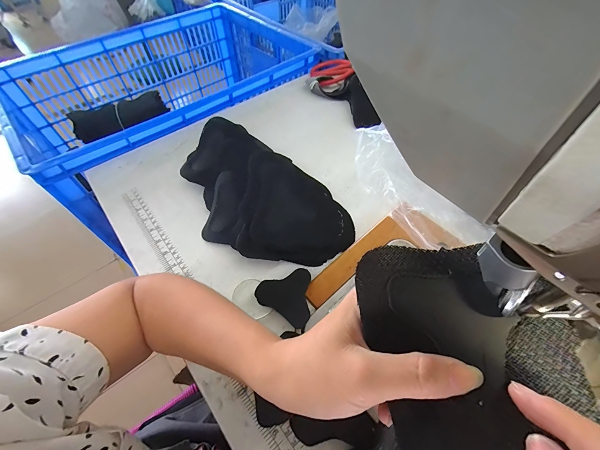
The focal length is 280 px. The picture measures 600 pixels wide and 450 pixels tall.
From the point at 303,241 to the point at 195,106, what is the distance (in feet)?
1.300

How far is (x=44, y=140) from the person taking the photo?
0.805 m

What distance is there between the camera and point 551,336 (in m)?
0.137

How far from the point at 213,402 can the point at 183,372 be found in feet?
1.463

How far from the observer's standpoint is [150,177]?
48.8cm

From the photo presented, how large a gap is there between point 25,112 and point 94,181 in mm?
487

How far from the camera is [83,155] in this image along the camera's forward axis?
48.7 centimetres

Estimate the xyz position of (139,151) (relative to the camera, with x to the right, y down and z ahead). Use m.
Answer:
(-0.308, -0.142, 0.539)

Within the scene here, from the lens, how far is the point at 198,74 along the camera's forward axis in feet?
3.443

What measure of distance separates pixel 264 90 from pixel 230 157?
341mm

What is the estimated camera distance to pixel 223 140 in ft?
1.452

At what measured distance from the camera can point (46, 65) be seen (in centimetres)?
73.1

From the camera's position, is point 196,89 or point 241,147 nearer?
point 241,147

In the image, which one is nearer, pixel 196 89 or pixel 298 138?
pixel 298 138

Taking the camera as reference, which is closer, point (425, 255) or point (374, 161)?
point (425, 255)

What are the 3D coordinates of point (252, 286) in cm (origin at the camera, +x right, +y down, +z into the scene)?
(-6.3, 8.1, 36.5)

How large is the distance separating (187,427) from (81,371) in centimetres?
25.7

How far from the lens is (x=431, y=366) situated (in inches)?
5.24

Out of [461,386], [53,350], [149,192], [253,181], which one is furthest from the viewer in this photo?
[149,192]

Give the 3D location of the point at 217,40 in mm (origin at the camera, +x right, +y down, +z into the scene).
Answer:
(-298, -666, 1009)

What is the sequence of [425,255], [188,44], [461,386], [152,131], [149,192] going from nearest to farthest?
[461,386]
[425,255]
[149,192]
[152,131]
[188,44]

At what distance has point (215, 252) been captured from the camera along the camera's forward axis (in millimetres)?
394

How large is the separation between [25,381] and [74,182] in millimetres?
449
